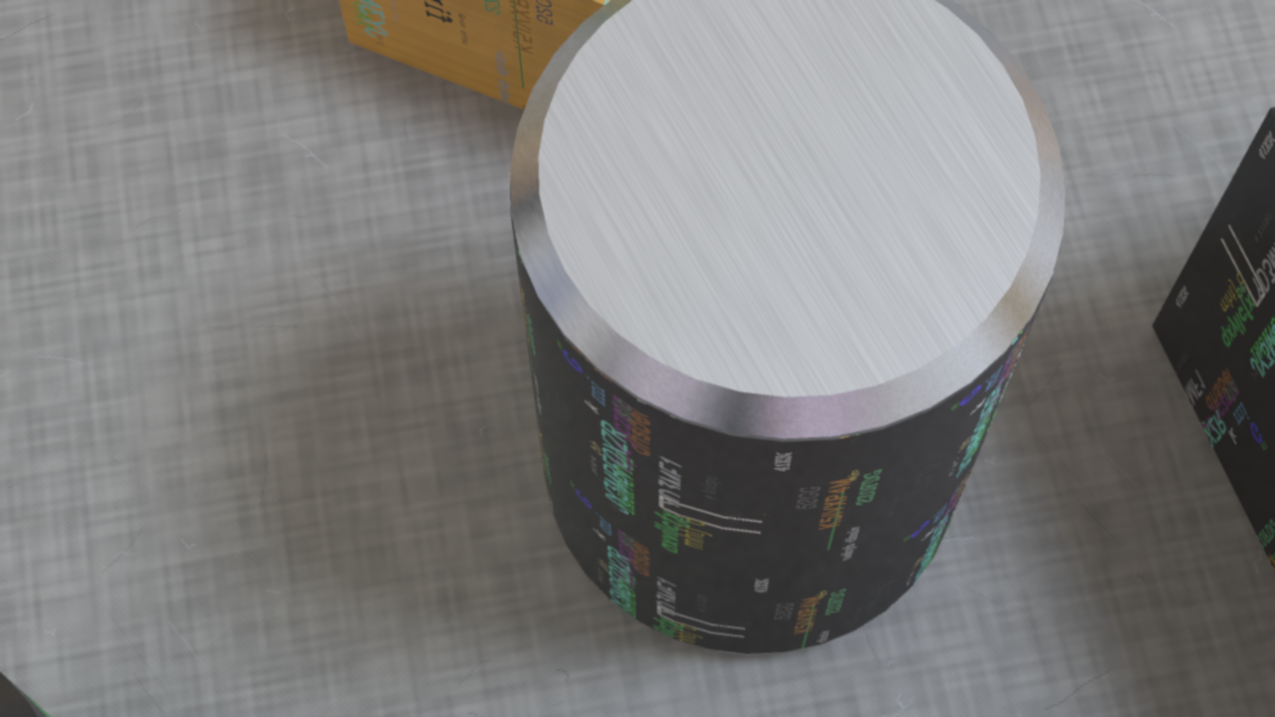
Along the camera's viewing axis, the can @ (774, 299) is 10.3 inches out.
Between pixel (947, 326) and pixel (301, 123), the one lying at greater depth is pixel (301, 123).
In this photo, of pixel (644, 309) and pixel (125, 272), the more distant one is pixel (125, 272).
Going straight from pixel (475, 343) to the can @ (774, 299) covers 5.0 inches.
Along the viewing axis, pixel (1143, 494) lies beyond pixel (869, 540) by 2.5 inches.
